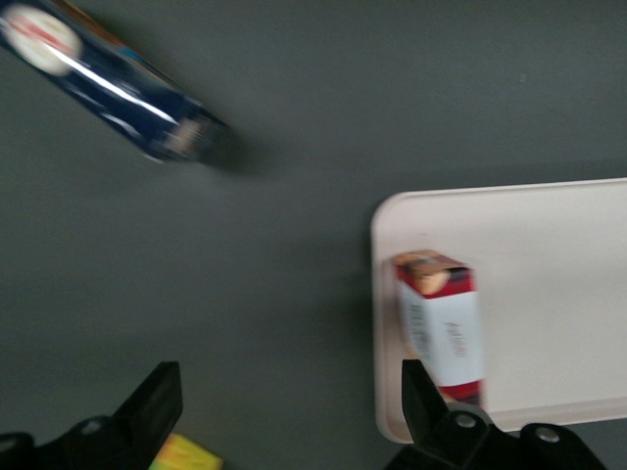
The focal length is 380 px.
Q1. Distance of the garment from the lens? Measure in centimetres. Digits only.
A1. Not found.

Q2. what is distance of the red cookie box to the camera
Measure in centimetres. Digits only.
A2. 27.4

Q3. Please tell me the depth of point [355, 290] as seen from the camera. Measure in centimetres. Digits only.
A3. 36.5

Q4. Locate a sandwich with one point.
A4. Not in the image.

Q5. How do the tray at pixel [549, 245] and point [505, 450] compare, which is closer to the camera?
A5. point [505, 450]

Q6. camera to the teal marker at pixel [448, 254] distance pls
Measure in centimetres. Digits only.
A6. Not in this picture.

